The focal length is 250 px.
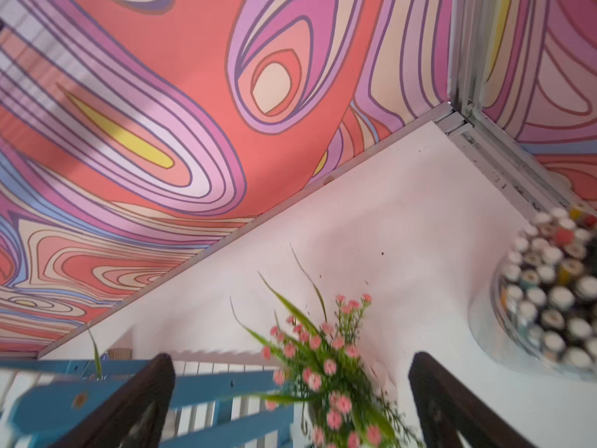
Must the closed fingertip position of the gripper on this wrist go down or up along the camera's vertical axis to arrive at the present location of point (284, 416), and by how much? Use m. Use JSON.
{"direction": "down", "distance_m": 0.169}

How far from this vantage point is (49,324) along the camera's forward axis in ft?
2.02

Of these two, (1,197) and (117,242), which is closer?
(1,197)

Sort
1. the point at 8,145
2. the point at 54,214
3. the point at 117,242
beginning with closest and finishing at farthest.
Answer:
the point at 8,145 < the point at 54,214 < the point at 117,242

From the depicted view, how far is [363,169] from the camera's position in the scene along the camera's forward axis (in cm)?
43.9

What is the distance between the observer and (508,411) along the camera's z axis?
0.831 feet

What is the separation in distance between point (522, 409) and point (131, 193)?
1.865 feet

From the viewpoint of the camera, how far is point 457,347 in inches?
11.40

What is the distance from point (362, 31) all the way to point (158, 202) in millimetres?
404

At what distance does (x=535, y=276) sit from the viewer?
0.14 metres

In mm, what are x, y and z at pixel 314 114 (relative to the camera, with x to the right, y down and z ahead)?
(24, -161, 395)

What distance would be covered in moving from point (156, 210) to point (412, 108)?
483 millimetres

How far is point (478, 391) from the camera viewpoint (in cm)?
26.8

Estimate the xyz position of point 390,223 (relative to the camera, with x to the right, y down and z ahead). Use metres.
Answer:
(0.138, -0.002, 0.381)

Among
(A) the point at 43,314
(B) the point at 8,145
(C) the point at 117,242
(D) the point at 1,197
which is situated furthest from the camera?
(A) the point at 43,314

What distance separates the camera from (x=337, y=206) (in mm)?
434

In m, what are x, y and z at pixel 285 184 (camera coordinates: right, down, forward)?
(-0.027, -0.071, 0.482)

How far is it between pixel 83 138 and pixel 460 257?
517 millimetres

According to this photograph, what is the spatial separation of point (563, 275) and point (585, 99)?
9.78 inches

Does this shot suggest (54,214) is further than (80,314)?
No

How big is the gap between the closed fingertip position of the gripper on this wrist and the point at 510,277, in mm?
135

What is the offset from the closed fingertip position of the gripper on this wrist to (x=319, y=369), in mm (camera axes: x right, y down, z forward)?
(19, 61, 112)

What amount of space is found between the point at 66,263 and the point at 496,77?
0.80 meters

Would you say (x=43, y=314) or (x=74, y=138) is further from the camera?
(x=43, y=314)

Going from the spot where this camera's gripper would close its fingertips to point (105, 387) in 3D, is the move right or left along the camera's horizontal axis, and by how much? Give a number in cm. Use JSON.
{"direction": "left", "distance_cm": 11.1}

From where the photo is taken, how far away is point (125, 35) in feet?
0.88

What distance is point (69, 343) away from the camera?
2.053ft
